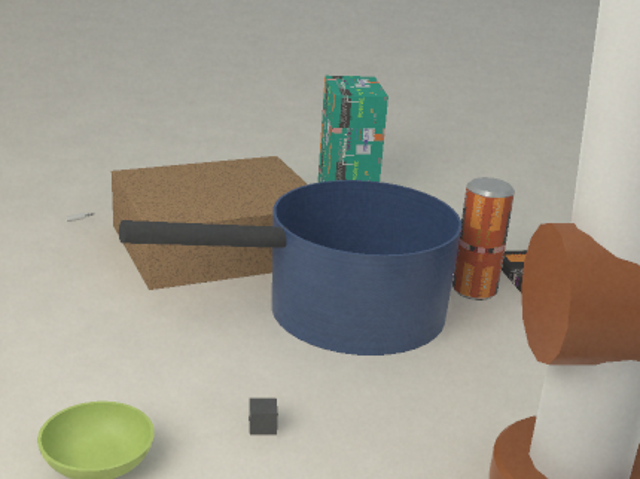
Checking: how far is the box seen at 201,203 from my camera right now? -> 109 cm
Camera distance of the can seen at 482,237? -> 104 cm
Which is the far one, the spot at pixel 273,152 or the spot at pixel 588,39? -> The spot at pixel 588,39
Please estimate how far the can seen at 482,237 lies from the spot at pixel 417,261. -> 15 cm
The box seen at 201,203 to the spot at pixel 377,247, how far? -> 21 cm
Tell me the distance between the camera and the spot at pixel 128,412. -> 80 cm
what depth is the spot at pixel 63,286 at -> 104 cm
